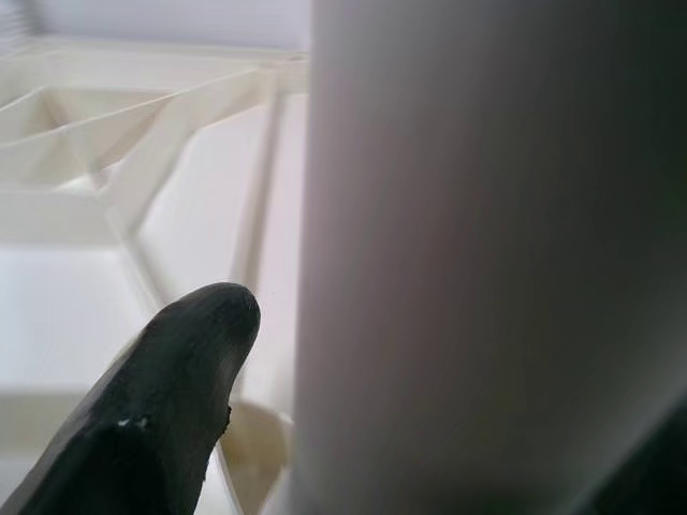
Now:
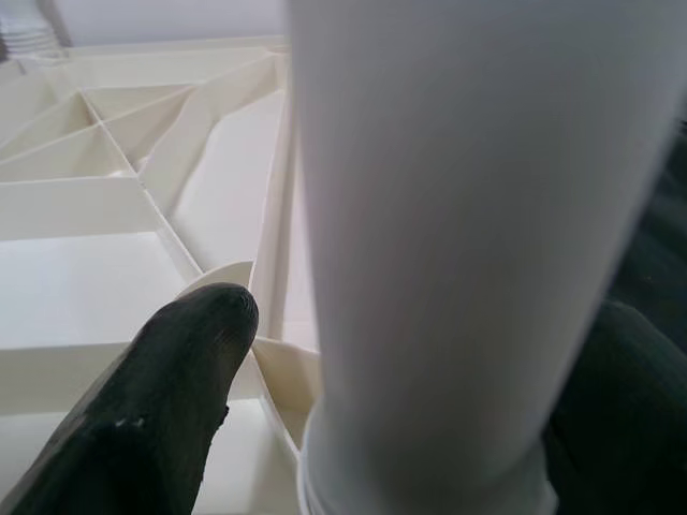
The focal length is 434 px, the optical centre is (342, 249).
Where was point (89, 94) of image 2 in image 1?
[56, 93]
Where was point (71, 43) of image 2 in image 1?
[45, 33]
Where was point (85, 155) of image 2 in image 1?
[44, 161]
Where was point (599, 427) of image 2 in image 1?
out of view
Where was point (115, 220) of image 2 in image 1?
[71, 239]
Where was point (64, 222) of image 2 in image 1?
[13, 238]
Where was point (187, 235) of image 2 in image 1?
[150, 262]
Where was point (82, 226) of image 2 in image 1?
[32, 244]
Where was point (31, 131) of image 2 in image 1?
out of view
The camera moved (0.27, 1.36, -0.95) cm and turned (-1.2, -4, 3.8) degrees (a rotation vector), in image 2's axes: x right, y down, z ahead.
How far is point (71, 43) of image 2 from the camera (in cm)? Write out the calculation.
In image 1: (45, 33)
Lens distortion: small
Without the rotation = (45, 33) rotated by (1.2, 4, -3.8) degrees = (72, 50)
Disparity in y = 50 - 43 = 7 px, too small to triangulate
Depth by eye ~ 45.3 cm
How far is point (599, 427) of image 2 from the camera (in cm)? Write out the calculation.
In image 1: out of view, so can't triangulate
Depth by eye ~ 5.7 cm
